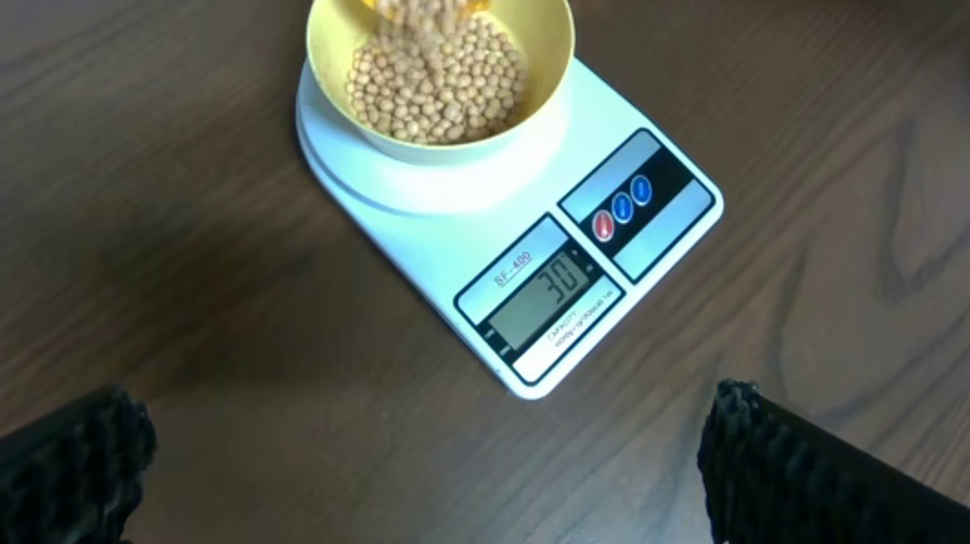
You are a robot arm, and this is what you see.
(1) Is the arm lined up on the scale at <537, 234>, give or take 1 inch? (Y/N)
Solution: N
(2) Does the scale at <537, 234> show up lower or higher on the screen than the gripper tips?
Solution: higher
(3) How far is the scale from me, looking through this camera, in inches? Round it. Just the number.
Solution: 12
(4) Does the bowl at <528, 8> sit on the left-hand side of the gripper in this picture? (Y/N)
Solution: N
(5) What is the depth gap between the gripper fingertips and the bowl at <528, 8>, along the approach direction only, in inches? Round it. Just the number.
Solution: 9
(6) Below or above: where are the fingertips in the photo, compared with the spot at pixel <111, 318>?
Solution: below
